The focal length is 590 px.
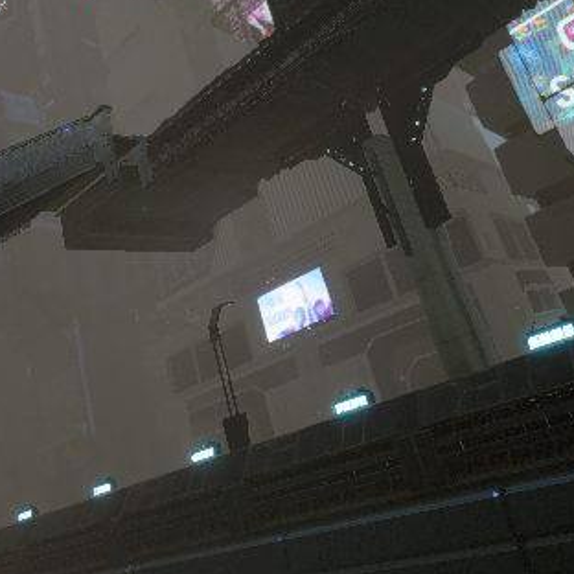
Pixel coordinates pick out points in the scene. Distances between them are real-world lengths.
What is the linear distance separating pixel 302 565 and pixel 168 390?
35.9 meters

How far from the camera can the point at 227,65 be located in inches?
1505

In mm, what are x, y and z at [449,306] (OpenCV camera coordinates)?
(4430, 433, 15918)

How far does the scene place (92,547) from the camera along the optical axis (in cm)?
2177

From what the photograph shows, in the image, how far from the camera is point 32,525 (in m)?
25.6

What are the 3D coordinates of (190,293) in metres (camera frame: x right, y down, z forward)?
(-6.25, 0.11, 39.95)

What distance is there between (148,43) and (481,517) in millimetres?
41875

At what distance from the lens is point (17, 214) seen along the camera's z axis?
17.8 m

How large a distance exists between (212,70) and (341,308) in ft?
62.6

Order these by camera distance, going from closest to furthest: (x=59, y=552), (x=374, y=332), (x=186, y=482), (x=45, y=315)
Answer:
(x=186, y=482)
(x=59, y=552)
(x=374, y=332)
(x=45, y=315)

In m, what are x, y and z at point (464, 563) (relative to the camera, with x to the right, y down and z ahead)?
(3.56, 5.33, 12.45)

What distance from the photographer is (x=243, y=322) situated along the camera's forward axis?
37.5m

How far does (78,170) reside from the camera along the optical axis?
18.2m

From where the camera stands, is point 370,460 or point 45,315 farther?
point 45,315

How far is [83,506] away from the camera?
75.6 feet

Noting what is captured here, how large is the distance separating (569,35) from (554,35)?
1.75ft

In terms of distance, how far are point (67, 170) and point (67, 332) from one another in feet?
110

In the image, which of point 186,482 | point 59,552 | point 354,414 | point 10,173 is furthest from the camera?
point 59,552

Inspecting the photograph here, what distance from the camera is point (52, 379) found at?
50944mm

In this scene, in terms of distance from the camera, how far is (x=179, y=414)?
41.5 meters

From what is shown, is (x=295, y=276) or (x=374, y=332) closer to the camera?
(x=374, y=332)

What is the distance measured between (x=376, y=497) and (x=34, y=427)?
150 ft

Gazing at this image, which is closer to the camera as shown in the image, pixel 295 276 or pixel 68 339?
pixel 295 276
